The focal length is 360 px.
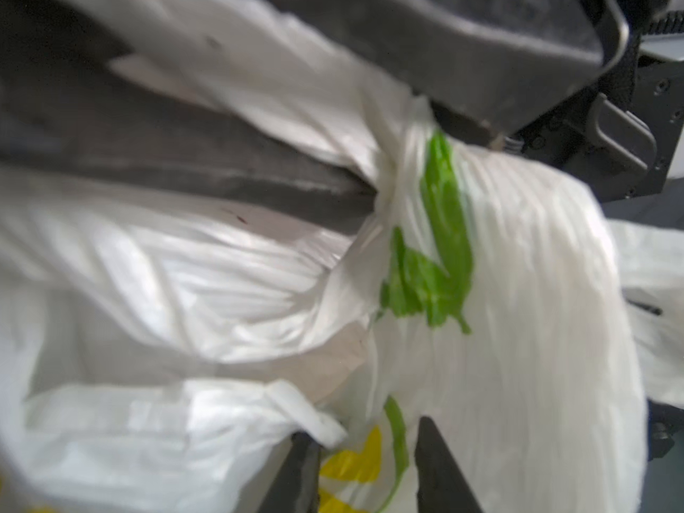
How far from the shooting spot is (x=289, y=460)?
3.02 inches

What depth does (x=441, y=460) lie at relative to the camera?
0.076 metres

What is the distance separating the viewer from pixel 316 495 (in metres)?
0.085

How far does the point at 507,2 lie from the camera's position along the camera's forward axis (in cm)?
4.9

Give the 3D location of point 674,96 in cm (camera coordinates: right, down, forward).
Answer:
(14.5, -6.5, 14.1)

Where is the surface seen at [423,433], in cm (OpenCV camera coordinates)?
(2.0, 3.9, 8.5)

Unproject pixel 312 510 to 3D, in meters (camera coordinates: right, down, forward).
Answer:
(-0.006, 0.053, 0.084)

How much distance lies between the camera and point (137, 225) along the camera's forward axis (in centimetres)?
6.0

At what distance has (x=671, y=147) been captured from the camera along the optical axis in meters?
0.155

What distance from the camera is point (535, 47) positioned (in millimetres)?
49

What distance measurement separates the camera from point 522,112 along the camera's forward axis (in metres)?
0.060

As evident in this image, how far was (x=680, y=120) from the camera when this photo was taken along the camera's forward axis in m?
0.147
